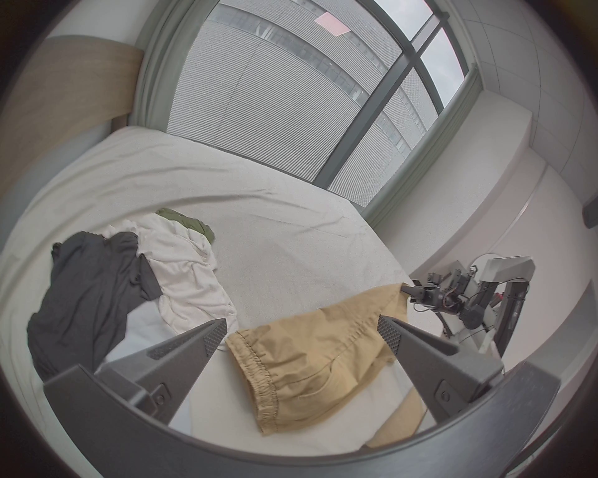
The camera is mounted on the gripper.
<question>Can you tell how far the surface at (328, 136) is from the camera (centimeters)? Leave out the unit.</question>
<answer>126.6</answer>
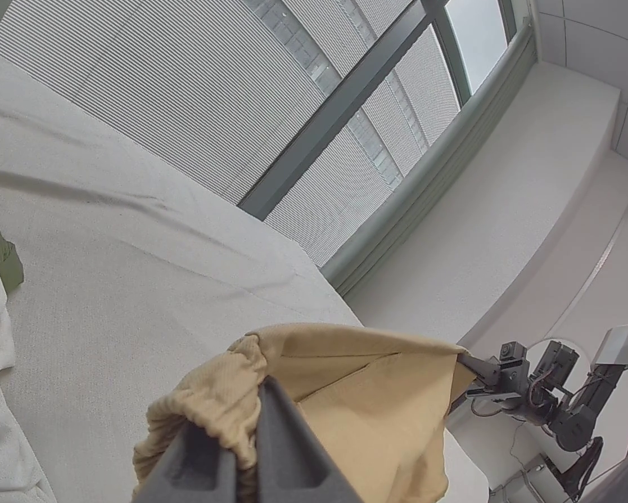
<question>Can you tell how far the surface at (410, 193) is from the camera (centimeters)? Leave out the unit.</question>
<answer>189.6</answer>
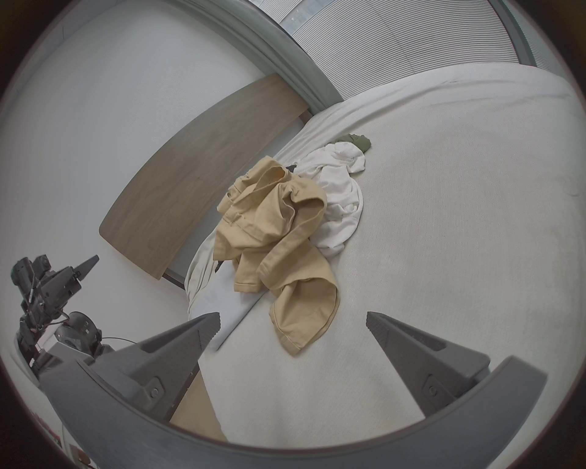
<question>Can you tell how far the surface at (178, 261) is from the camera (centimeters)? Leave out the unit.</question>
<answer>69.7</answer>
